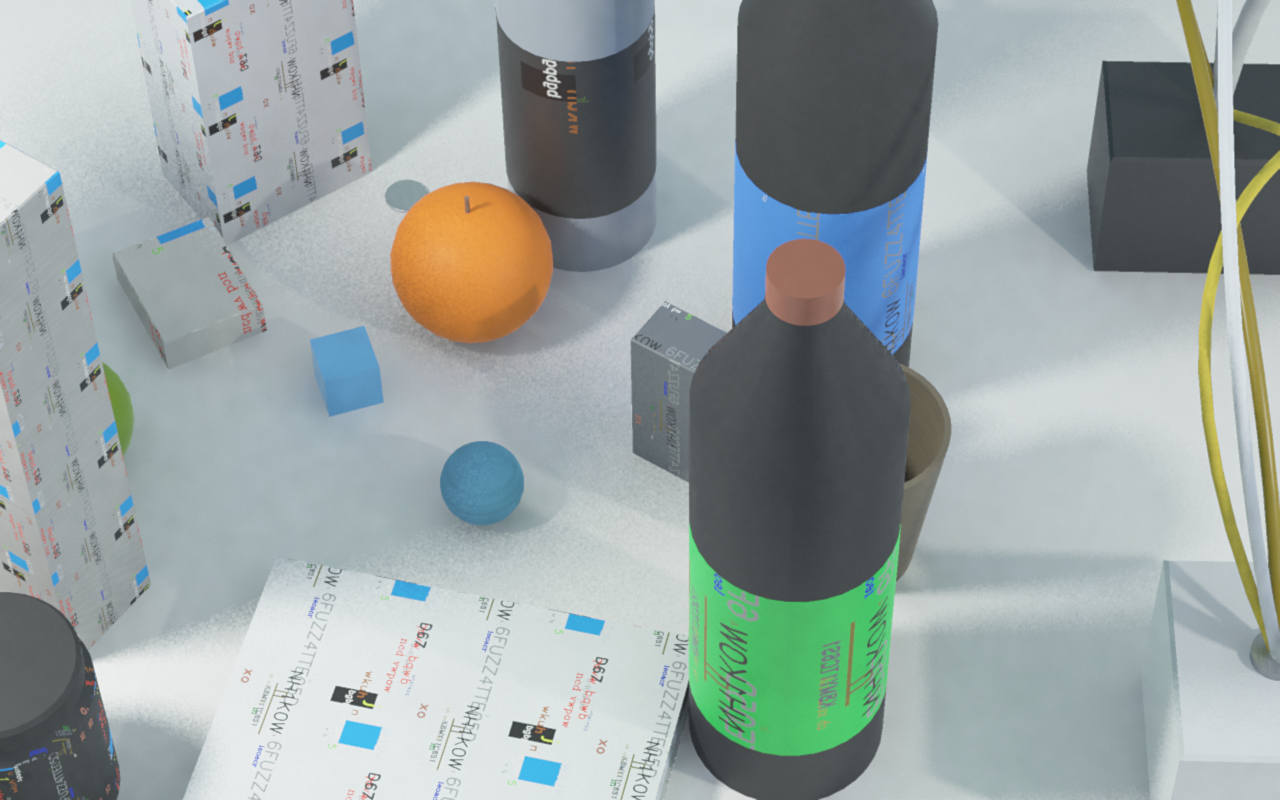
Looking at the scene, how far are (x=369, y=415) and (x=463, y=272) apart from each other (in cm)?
8.8

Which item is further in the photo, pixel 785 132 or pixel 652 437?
pixel 652 437

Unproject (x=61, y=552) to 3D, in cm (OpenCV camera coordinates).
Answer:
(-25.6, 6.7, 142.5)

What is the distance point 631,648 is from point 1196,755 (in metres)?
0.27

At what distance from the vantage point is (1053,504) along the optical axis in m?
1.53

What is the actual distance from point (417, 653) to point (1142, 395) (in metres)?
0.39

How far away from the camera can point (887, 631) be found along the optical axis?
1.37 metres

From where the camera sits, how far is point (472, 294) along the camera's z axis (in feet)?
5.08

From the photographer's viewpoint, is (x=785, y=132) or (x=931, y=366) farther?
(x=931, y=366)

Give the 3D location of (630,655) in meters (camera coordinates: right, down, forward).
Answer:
(-0.004, 0.115, 1.451)

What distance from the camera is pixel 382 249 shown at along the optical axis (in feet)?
5.38

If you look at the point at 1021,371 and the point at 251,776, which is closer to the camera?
the point at 251,776

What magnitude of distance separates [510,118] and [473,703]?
303 mm

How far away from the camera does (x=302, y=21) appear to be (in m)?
1.56

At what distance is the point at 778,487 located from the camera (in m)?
1.25

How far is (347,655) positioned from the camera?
4.766 ft

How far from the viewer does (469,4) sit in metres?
1.75

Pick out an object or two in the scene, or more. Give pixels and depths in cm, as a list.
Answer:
- bottle (794, 536): 127.5 cm
- box (189, 292): 159.5 cm
